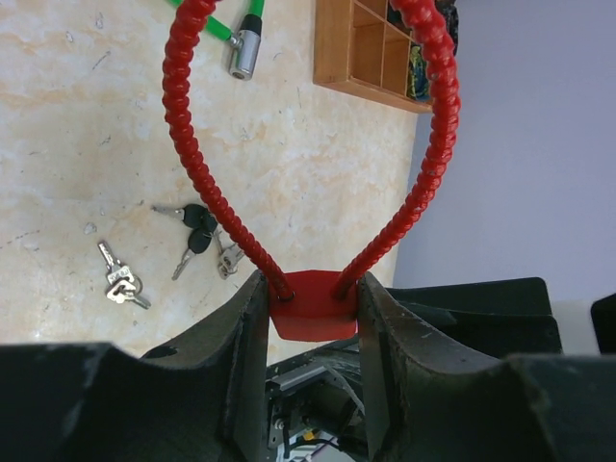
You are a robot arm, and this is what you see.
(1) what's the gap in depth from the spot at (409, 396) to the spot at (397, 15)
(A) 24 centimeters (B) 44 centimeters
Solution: B
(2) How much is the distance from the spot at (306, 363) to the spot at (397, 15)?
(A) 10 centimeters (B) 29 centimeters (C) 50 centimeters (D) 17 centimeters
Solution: C
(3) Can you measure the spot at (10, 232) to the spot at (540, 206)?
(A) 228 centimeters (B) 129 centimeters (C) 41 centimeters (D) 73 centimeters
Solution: D
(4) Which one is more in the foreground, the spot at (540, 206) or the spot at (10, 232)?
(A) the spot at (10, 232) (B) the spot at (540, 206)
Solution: A
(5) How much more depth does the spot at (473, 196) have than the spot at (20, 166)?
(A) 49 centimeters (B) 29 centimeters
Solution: A
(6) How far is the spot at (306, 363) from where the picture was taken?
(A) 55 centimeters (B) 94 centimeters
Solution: A
